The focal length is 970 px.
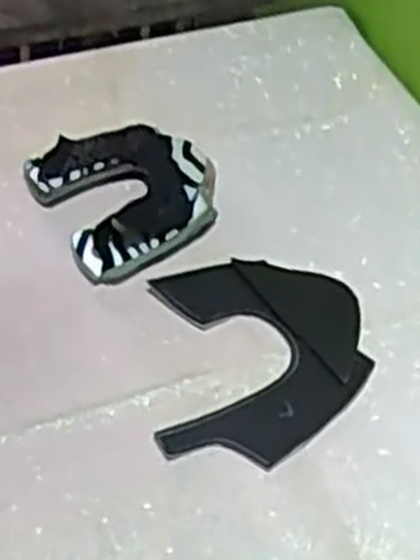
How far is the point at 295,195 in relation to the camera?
0.88m

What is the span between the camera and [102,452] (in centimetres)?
66.9

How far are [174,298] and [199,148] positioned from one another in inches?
6.81

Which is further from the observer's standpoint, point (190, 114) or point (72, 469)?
point (190, 114)

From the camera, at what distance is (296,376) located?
2.403ft

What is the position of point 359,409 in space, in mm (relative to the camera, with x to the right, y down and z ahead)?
(109, 95, 714)

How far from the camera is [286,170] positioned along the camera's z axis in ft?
2.95

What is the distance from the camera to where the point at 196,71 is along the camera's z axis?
3.232ft

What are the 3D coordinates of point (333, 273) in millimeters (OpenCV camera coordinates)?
(102, -5, 810)

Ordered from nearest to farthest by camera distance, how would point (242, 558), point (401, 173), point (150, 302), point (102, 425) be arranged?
point (242, 558) < point (102, 425) < point (150, 302) < point (401, 173)

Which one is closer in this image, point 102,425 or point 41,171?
point 102,425

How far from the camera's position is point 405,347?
757mm

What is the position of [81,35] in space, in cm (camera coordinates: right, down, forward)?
(-14.1, -26.7, 105.9)

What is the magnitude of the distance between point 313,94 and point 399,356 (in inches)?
12.90

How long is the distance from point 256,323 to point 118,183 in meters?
0.19

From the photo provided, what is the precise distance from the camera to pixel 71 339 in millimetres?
738

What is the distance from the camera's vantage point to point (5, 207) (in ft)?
2.69

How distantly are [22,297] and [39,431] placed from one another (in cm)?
12.6

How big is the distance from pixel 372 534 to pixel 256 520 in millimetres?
76

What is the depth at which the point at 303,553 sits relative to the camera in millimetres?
626

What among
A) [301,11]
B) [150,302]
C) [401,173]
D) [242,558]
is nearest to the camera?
[242,558]

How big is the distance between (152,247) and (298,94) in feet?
0.88

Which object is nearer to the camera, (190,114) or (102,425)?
(102,425)
